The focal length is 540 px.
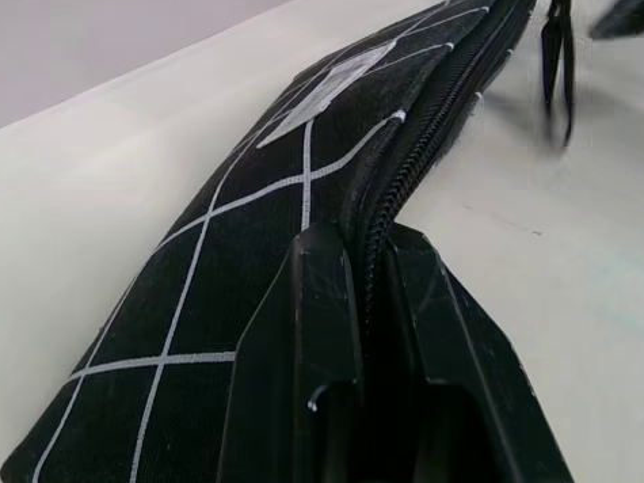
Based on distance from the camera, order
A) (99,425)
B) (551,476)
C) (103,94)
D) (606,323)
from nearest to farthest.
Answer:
(551,476) < (99,425) < (606,323) < (103,94)

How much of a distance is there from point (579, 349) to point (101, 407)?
142 millimetres

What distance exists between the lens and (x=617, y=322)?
180 mm

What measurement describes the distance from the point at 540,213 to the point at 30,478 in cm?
19.0

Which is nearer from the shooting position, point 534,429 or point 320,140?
point 534,429

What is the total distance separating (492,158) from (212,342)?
0.17 meters

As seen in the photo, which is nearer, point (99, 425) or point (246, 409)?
point (246, 409)

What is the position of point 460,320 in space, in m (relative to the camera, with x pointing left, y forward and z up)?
(-0.017, 0.067, -0.010)

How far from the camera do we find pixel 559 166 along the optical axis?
0.754 feet

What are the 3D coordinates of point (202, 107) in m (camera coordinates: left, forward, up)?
(0.062, 0.275, 0.070)

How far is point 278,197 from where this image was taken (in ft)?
0.41

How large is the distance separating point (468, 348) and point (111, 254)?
171 mm

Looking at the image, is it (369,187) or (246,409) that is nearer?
(246,409)

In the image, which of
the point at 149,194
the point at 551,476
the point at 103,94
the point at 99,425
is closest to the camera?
the point at 551,476

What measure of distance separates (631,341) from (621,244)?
4.3 cm

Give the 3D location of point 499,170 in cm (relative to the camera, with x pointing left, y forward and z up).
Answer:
(-7.6, 22.8, 3.1)

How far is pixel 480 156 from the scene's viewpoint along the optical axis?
23.4 cm

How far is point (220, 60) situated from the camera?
1.009 feet

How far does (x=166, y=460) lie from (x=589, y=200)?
18.8cm

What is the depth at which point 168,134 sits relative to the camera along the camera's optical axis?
0.26 metres

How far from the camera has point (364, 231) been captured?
0.265ft

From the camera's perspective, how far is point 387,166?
90 millimetres

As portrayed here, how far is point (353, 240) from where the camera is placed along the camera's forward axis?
0.08 metres
